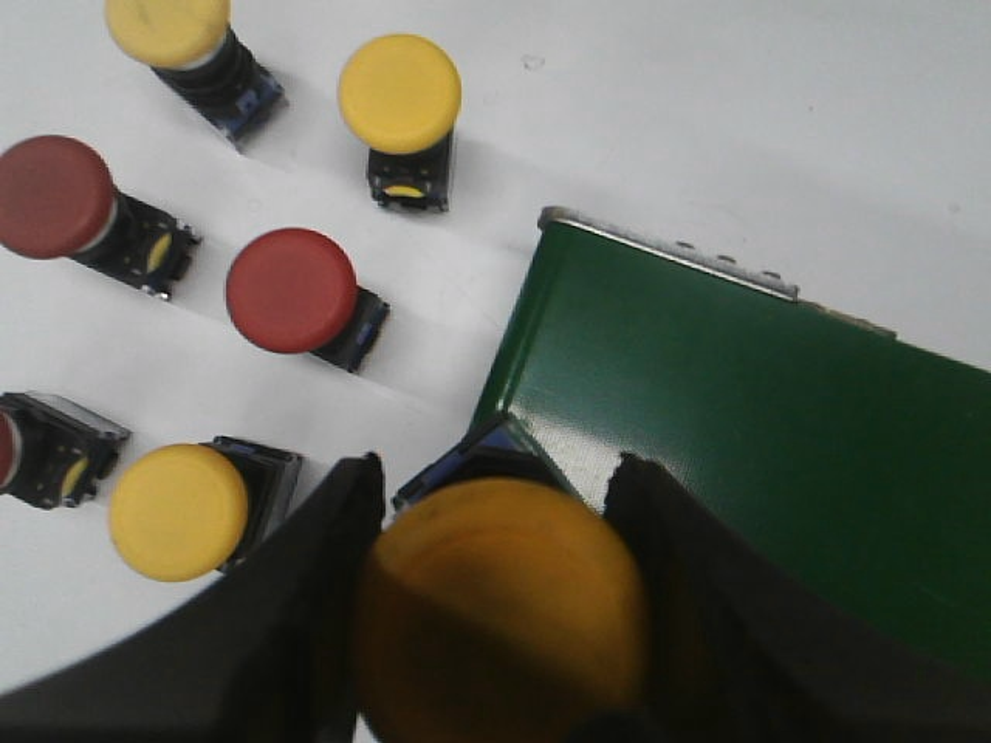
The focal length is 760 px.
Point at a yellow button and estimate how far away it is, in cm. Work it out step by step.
Location: (400, 84)
Opposite edges: (338, 94), (460, 94)
Apparent span = 460 - 338 = 122 px
True span ≈ 3.8 cm
Depth = focal length × true span / apparent span = 760 × 3.8 / 122 = 23.7 cm
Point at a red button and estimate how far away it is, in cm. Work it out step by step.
Location: (290, 282)
Opposite edges: (226, 290), (356, 290)
Apparent span = 356 - 226 = 130 px
True span ≈ 3.8 cm
Depth = focal length × true span / apparent span = 760 × 3.8 / 130 = 22.2 cm
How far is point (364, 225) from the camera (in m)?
0.30
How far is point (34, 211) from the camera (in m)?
0.23
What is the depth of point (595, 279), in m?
0.23
